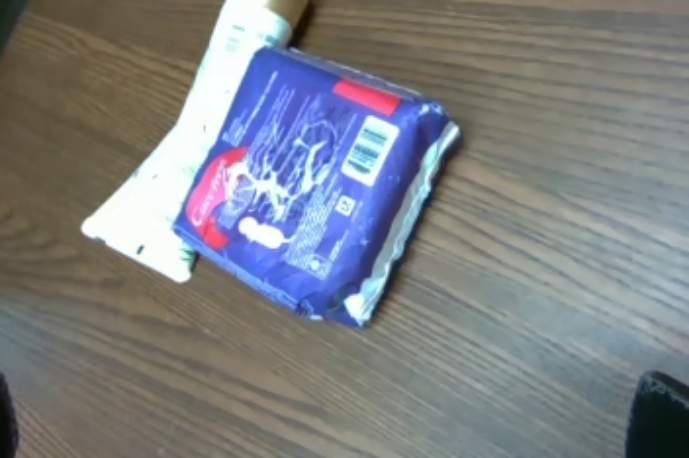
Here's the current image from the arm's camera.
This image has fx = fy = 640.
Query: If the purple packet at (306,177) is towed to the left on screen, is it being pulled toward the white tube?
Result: yes
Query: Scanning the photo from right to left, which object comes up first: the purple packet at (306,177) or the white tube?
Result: the purple packet
